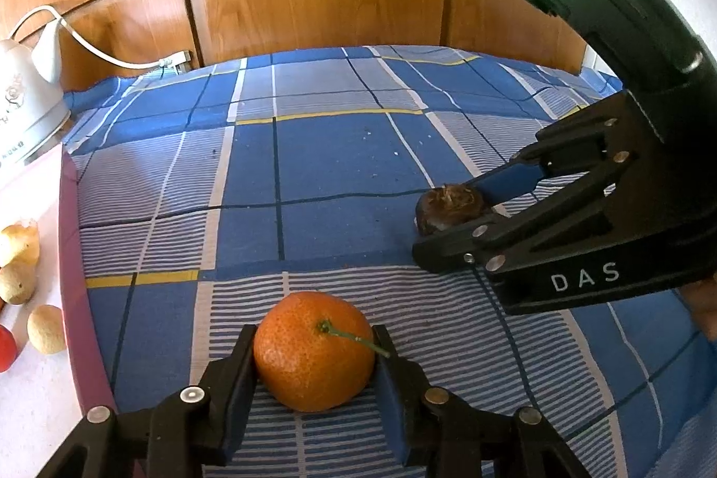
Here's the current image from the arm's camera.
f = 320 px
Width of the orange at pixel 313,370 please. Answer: approx. 3.4 centimetres
